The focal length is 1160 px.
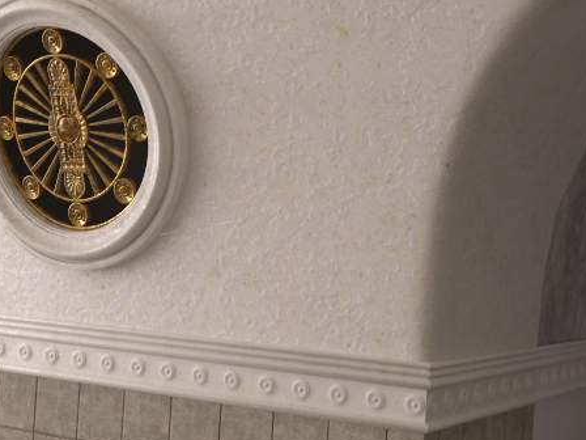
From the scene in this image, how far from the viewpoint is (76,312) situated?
5152mm

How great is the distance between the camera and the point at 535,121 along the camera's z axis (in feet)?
15.3

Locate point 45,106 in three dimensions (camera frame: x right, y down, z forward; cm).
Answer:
(-108, -49, 504)

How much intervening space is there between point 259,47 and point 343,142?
49cm

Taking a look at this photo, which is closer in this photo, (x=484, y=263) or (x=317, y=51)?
(x=317, y=51)

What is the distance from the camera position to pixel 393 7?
13.5 feet

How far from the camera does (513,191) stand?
15.9ft

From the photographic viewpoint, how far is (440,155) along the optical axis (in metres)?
4.20

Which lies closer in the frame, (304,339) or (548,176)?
(304,339)

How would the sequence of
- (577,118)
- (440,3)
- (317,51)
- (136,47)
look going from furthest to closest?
(577,118)
(136,47)
(317,51)
(440,3)

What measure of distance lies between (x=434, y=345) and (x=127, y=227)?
139cm

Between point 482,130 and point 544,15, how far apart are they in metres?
0.51

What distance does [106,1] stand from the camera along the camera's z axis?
4.68 meters

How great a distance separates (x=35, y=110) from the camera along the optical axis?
507 centimetres

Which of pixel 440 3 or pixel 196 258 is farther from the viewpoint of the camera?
pixel 196 258

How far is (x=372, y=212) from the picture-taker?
4381 millimetres

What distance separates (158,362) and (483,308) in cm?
138

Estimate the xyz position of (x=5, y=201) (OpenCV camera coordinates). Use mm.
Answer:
(-1294, -86, 5212)

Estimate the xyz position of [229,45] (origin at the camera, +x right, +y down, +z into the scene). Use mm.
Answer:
(-246, -677, 4498)

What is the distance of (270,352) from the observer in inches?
182

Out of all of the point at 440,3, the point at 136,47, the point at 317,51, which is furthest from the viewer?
the point at 136,47

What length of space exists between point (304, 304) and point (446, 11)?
1.28 m

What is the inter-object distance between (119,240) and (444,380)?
148 cm
